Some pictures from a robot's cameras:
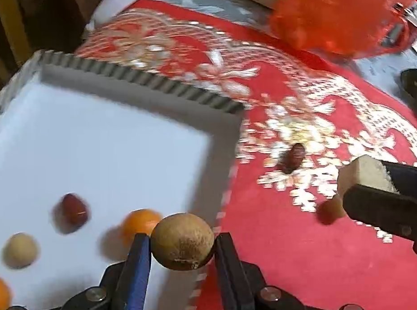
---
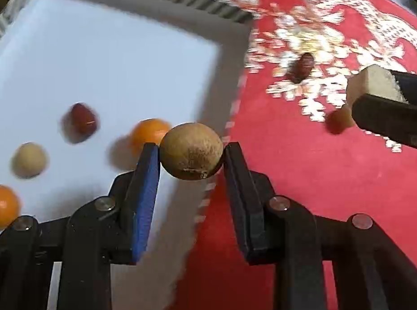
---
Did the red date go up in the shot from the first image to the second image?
Yes.
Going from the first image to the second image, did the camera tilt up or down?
Down.
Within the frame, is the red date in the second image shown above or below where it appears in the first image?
Above.
